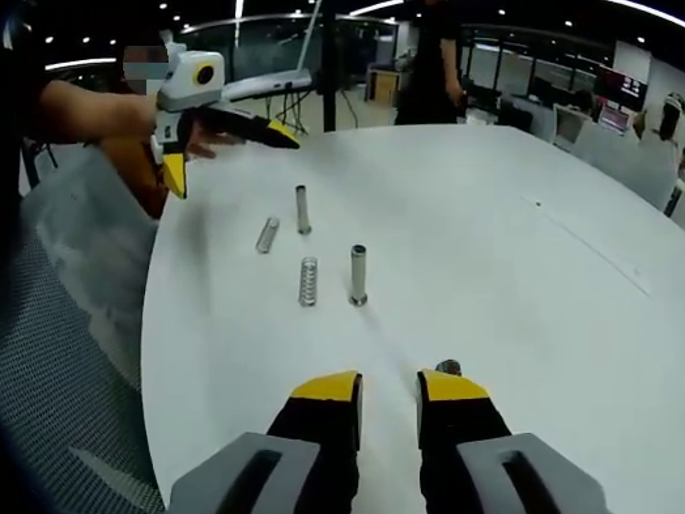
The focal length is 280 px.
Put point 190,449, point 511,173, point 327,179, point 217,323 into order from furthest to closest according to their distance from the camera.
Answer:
point 511,173
point 327,179
point 217,323
point 190,449

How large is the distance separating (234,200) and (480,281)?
363mm

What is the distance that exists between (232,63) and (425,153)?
18.069 ft

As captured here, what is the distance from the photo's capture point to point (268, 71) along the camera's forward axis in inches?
170.14

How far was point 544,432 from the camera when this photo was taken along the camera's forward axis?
0.433 feet

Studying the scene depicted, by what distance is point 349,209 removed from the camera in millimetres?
372

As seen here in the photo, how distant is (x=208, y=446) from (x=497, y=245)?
0.364 metres

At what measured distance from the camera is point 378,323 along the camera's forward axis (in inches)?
8.96

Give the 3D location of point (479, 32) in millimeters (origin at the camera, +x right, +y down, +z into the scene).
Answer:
(2684, -4808, 3857)

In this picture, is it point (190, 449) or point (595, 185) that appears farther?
point (595, 185)

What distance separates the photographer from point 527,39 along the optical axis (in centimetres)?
308.8

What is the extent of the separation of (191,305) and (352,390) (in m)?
0.218

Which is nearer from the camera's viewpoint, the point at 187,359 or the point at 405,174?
the point at 187,359

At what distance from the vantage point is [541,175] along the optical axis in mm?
516

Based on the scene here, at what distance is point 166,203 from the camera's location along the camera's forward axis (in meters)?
0.420

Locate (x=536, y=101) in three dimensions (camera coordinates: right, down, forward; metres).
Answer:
(2.905, -2.439, 2.982)

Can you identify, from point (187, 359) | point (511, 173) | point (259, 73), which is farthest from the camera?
point (259, 73)

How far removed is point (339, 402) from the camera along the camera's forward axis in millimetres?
83

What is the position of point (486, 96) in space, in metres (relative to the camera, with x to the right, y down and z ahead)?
(2.743, -3.206, 4.236)

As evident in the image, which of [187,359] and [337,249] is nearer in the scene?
[187,359]

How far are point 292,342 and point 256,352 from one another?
0.031m

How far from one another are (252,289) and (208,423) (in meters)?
0.136

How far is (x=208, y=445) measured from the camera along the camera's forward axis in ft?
0.471
